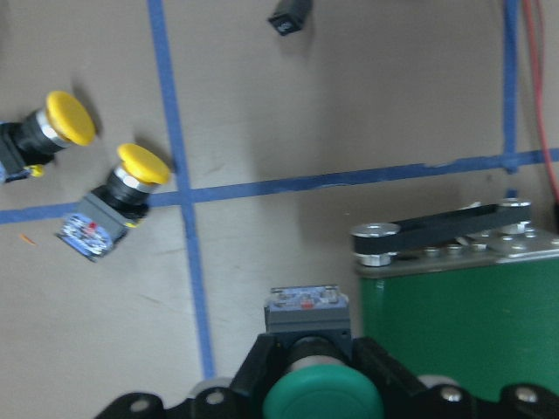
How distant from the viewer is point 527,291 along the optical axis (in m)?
0.24

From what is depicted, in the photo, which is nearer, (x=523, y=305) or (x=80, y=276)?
(x=523, y=305)

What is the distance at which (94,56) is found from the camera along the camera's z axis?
27.3 cm

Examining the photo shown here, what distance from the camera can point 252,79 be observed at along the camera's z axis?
11.00 inches

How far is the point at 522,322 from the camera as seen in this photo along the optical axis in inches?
9.62

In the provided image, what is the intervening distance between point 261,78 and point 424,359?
0.690 feet

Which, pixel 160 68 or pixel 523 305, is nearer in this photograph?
pixel 523 305

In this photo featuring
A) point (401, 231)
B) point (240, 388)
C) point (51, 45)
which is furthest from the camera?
point (51, 45)

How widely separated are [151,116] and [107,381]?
21.0 centimetres

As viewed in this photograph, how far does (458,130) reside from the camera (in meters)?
0.29

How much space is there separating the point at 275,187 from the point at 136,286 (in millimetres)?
130

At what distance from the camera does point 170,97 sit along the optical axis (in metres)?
0.28

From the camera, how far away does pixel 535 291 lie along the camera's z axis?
24.1 centimetres

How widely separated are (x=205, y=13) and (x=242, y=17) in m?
0.02

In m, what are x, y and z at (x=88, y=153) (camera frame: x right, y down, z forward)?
(-0.137, -0.041, 0.287)

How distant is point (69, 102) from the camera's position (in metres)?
0.26

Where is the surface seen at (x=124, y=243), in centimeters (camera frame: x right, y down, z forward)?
(-11.7, 2.4, 30.0)
